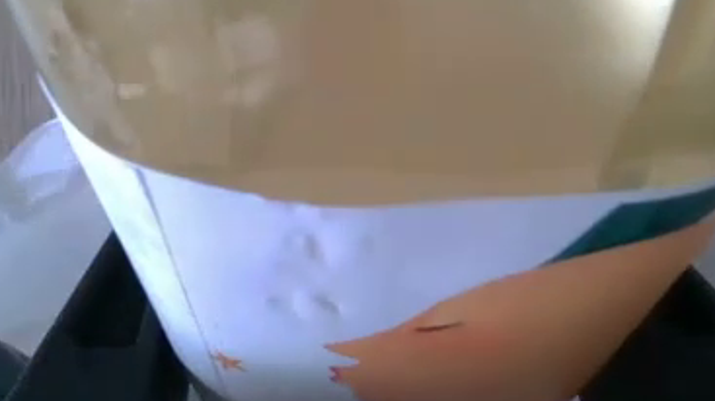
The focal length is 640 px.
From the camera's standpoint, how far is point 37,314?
201 millimetres

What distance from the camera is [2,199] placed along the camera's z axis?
19.3 cm

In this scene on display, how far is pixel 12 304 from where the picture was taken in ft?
0.645

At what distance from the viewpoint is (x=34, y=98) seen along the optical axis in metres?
0.294

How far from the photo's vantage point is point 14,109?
0.290 meters
